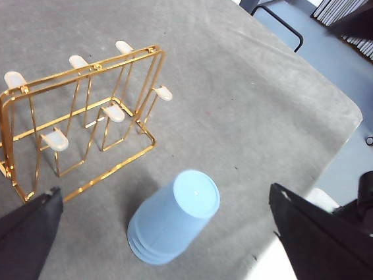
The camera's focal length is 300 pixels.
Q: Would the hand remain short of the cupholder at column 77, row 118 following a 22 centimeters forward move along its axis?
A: yep
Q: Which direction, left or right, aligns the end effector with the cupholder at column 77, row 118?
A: left
